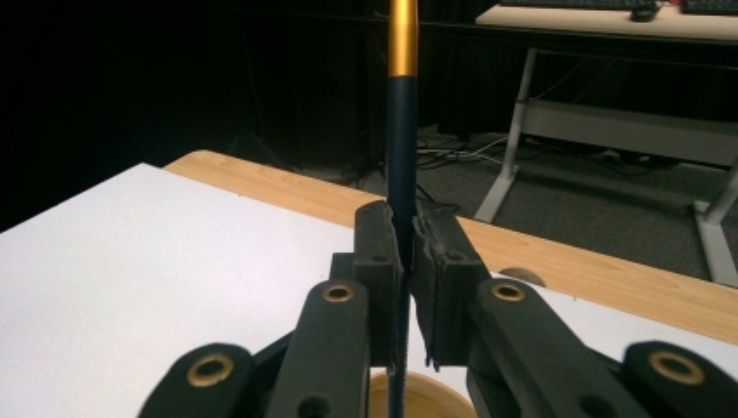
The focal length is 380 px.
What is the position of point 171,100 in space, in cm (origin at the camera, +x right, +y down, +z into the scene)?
(-57.7, -31.8, 110.1)

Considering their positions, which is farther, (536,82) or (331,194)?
(536,82)

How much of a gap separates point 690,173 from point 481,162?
0.957 m

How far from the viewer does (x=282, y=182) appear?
0.554 meters

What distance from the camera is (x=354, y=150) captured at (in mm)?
1644

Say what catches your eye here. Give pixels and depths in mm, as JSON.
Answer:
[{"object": "dark pencil", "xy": [401, 175], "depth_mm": 85}]

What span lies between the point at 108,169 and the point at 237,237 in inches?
29.29

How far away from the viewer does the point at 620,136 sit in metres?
1.442

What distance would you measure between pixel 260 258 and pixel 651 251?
4.869 ft

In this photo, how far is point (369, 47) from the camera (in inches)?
55.05

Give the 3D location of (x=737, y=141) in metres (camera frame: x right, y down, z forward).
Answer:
(1.269, -0.230, 1.297)

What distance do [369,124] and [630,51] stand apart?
0.964 metres

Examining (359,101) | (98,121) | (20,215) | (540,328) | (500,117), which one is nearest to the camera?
(540,328)

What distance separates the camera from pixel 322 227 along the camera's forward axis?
435mm

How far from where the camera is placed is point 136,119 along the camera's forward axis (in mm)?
1002

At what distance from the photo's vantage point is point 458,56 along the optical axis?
1855 mm

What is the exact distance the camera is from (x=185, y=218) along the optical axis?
1.491ft

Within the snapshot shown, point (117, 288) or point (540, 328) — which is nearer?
point (540, 328)
